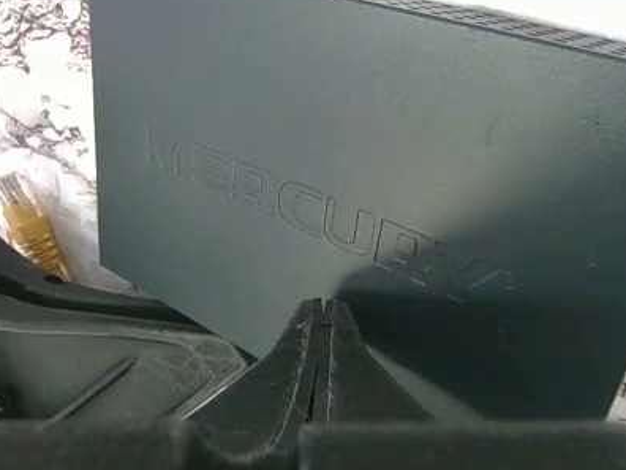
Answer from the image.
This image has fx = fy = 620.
| depth reading for the loose yellow plug at pixel <33, 223> | 26.7 centimeters |
| foreground pick, the spot at pixel <301, 182> vs the spot at pixel <41, 348> | the spot at pixel <301, 182> |
| the spot at pixel <75, 68> z distance from camera | 22.8 centimeters |
